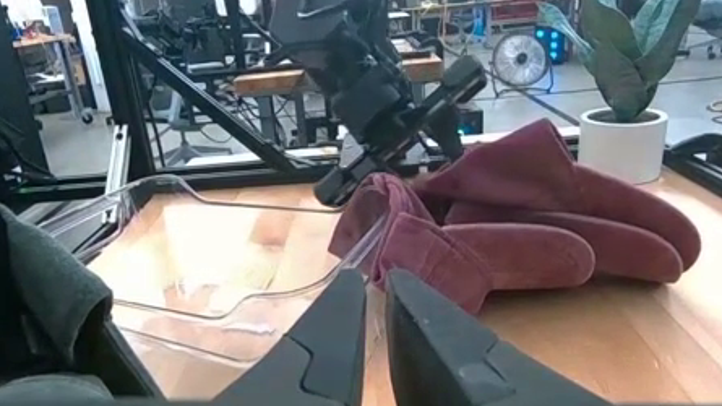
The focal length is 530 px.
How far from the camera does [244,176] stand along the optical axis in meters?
0.816

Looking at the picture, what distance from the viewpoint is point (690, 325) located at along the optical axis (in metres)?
0.403

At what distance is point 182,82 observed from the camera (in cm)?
76.4

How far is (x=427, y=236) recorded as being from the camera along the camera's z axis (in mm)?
344

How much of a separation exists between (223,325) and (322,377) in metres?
0.411

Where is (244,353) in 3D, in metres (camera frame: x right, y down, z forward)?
(-0.093, 0.119, 0.407)

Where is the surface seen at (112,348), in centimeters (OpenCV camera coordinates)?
(-12.3, 7.2, 24.8)

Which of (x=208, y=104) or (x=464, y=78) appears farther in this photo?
(x=208, y=104)

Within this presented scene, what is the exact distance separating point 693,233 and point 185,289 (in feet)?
1.449

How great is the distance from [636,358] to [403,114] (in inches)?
10.10

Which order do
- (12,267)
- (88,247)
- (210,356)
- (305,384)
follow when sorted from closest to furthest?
(305,384) → (12,267) → (210,356) → (88,247)

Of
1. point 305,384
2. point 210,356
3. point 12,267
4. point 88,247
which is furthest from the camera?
point 88,247

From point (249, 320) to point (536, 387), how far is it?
41.6cm

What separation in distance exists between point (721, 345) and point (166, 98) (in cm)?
76.7

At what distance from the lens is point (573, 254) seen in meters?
0.389

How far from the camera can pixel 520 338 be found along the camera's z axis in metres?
0.403

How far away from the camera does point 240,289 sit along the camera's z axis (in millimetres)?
507

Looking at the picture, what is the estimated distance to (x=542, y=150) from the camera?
1.237 ft

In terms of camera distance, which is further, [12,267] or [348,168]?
[348,168]

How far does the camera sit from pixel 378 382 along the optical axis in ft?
1.200

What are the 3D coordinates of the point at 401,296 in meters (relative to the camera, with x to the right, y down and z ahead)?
(0.007, 0.017, 0.094)

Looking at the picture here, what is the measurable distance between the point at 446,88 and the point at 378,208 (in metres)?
0.130

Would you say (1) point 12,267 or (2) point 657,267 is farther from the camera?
(2) point 657,267
